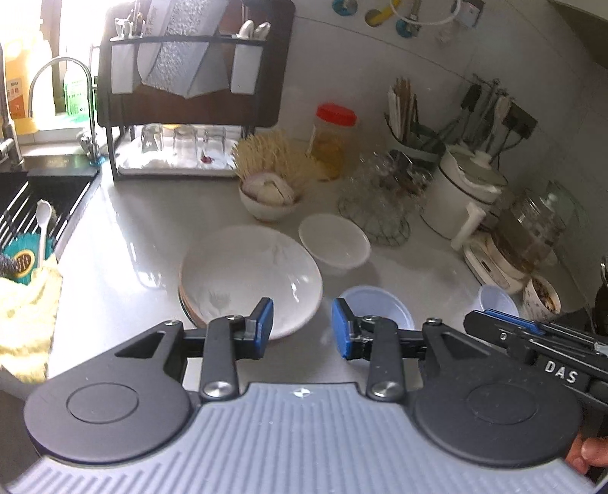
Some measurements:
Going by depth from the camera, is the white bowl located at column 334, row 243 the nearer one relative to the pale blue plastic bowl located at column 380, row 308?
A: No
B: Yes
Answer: A
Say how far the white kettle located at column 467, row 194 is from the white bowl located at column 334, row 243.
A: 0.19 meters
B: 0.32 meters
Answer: B
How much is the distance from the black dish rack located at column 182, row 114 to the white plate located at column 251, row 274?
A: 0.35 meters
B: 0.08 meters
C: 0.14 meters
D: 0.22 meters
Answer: A
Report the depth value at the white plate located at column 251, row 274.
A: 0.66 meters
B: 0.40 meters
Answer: B
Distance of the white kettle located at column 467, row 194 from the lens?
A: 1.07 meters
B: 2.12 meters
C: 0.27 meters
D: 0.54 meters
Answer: D
